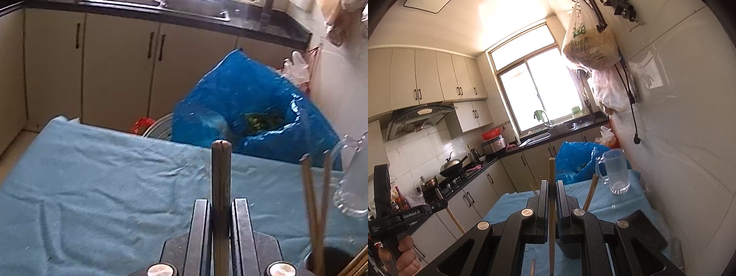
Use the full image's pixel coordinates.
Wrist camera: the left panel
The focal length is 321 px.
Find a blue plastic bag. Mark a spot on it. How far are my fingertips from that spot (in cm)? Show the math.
Where the fingertips would meet: pixel (221, 209), depth ≈ 13.1 cm
Blue plastic bag: pixel (255, 105), depth ≈ 92.0 cm
Ahead = object depth - fingertip depth = 92.0 - 13.1 = 78.9 cm
Right of the fingertips ≈ 9.7 cm
Down from the fingertips ≈ -9.4 cm
Distance = √(ahead² + right² + down²) = √(78.9² + 9.7² + (-9.4)²) = 80.0 cm
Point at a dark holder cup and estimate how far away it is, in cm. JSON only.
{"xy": [334, 267], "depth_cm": 35.3}
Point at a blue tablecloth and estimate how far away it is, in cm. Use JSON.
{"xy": [99, 194], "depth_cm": 47.8}
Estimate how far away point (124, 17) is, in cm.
139.5
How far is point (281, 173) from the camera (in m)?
0.642
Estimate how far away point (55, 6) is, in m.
1.341
